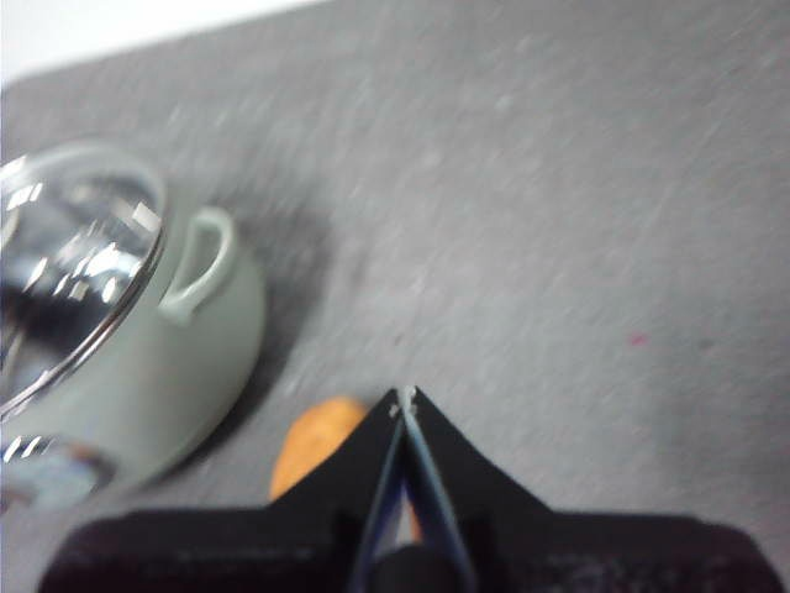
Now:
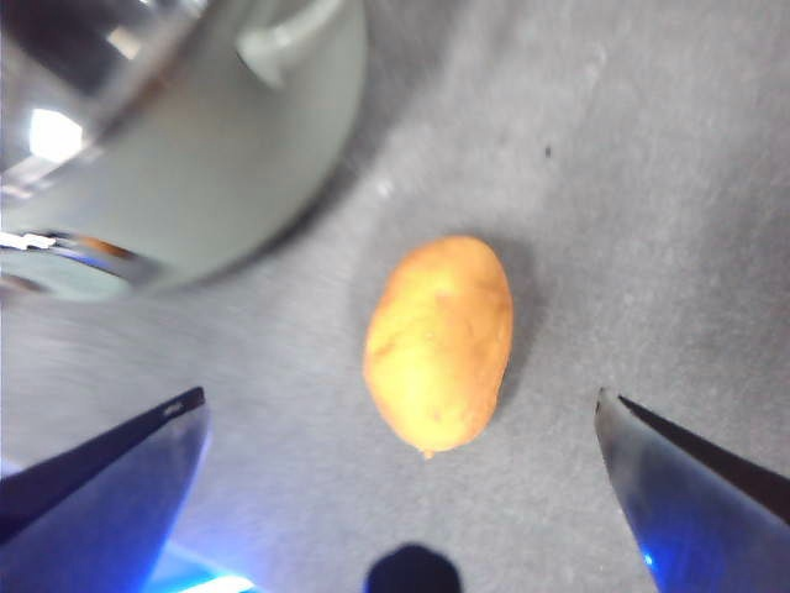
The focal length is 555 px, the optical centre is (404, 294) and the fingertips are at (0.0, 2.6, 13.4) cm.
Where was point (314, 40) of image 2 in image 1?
[210, 286]
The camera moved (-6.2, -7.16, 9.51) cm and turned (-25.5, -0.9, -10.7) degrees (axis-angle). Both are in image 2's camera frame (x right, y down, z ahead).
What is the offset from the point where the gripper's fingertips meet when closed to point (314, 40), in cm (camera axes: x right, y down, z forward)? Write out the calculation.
Same point in image 1: (210, 286)
Lens distortion: small
Without the rotation = (210, 286) rotated by (25.5, 0.9, 10.7) degrees = (226, -21)
Disparity in x = 226 - 314 = -88 px
Pixels from centre = 226 - 404 = -178 px
Depth = (focal length × move right - pixels from centre × move ahead) / disparity = (555 × (-6.2) - (-178) × 9.51) / (-88) = (-3441 - (-1692.78)) / (-88) = -1748.22 / (-88) = 19.9 cm
Right of the camera = (x - centre x) × depth / focal length = (314 - 404) × 19.9 / 555 = -3.2 cm
Down from the camera = (y - centre y) × depth / focal length = (40 - 294) × 19.9 / 555 = -9.1 cm
Offset = (right, down, depth) - fingertips = (-3.2, -9.1, 19.9) - (0.0, 2.6, 13.4) = (-3.2, -11.7, 6.5) cm
If I closed now, would that point be between the fingertips? no
